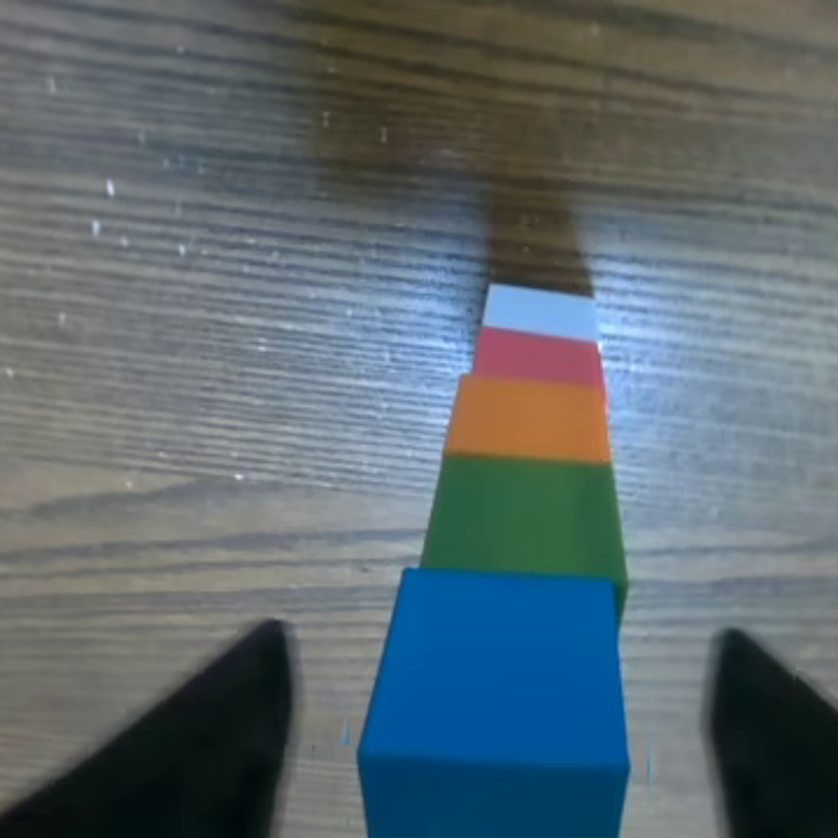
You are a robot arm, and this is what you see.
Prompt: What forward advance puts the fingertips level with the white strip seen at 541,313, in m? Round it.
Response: 0.09

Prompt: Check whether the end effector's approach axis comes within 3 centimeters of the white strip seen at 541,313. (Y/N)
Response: Y

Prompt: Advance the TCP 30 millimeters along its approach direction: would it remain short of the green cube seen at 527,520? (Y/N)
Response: N

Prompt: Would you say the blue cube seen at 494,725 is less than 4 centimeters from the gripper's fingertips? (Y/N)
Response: Y

